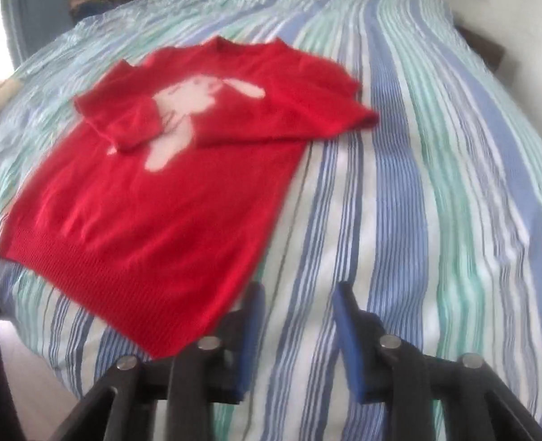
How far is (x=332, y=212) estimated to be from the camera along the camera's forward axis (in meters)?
0.24

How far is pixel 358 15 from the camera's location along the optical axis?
700mm

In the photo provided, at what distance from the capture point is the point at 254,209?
24.2 cm

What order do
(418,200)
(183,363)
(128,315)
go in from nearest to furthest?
(183,363)
(128,315)
(418,200)

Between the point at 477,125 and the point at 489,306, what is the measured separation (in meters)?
0.30

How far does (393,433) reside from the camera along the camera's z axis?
0.04 m

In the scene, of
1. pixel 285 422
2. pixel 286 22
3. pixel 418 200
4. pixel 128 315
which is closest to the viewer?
pixel 285 422

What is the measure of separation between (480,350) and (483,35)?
175.1 centimetres

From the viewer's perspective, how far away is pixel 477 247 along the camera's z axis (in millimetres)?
217

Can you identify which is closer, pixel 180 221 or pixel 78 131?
pixel 180 221

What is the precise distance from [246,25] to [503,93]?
2.083 ft

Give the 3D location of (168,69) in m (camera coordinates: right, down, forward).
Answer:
(-0.185, -0.262, 0.410)

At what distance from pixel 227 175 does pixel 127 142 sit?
0.486 feet

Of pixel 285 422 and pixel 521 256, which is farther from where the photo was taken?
pixel 521 256

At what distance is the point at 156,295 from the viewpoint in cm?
20.0

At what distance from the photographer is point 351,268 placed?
0.692 feet

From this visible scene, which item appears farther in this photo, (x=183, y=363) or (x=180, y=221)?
(x=180, y=221)

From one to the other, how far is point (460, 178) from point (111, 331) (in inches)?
15.33

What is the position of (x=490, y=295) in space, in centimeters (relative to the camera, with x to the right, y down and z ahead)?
(19.7, 7.0, 18.6)

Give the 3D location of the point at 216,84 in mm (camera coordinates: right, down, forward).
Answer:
(-86, -203, 376)

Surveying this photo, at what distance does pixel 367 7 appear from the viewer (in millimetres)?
818

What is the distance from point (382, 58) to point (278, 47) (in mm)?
204

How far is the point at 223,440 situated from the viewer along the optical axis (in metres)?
0.15
